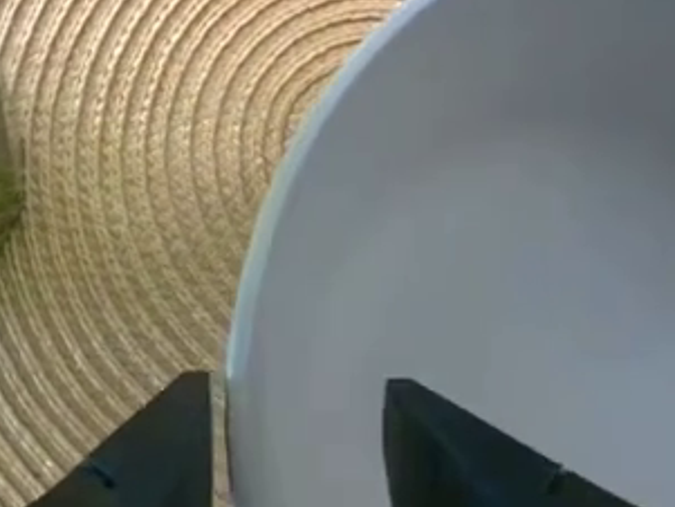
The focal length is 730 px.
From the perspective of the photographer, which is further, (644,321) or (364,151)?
(644,321)

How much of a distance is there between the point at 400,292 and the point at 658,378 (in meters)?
0.06

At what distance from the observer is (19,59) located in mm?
149

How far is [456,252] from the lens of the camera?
0.16m

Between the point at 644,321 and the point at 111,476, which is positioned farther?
the point at 644,321

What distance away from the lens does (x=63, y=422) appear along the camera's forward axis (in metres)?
0.14

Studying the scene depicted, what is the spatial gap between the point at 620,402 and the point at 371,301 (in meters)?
0.06

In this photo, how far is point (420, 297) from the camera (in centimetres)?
15.4

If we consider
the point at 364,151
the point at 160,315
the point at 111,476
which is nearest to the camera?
the point at 111,476

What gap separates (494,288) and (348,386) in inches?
1.61

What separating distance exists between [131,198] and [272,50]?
0.148ft

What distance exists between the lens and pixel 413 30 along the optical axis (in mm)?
116

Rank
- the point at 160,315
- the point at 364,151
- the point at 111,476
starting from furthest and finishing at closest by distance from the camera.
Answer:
the point at 160,315, the point at 364,151, the point at 111,476

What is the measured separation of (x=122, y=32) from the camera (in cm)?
15.5

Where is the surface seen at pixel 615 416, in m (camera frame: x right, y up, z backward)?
(0.060, -0.036, -0.167)

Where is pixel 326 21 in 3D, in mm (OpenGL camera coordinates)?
(-3, 52, -165)

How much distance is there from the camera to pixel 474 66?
0.14 metres

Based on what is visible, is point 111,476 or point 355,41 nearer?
point 111,476

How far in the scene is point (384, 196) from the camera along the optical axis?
5.60 inches

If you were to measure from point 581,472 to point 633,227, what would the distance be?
0.06m

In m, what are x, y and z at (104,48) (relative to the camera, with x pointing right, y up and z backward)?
(-0.051, 0.044, -0.154)

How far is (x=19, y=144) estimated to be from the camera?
0.15 metres

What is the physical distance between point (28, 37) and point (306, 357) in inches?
3.56
